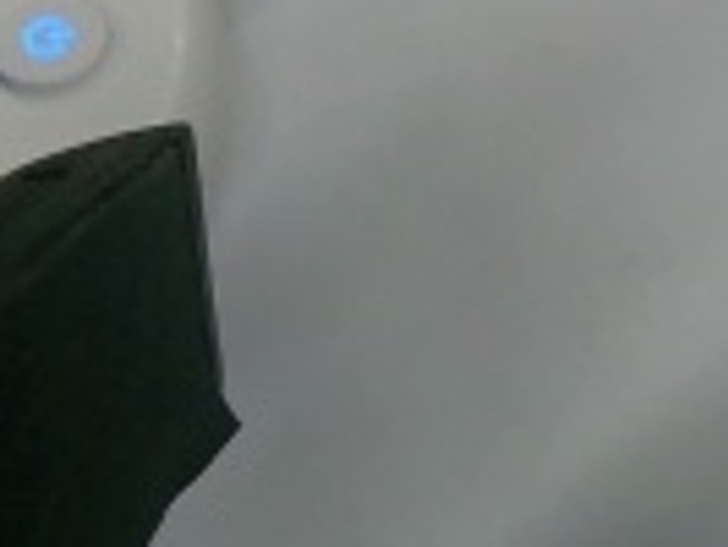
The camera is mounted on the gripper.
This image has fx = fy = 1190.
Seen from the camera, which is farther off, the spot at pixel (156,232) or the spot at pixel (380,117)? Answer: the spot at pixel (380,117)
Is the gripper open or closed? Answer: I can't tell, because the photo doesn't show enough of the gripper to say.
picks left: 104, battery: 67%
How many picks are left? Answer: There are 104 picks left.
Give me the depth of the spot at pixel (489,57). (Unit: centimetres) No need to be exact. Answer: 21 cm
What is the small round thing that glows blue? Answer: It looks like a lit button on a pale device.
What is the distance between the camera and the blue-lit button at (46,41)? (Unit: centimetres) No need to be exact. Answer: 18 cm
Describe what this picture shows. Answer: A blurry close view of a plain grey surface, with a dark angular object at the left and part of a pale device with a glowing blue light in the top left corner.
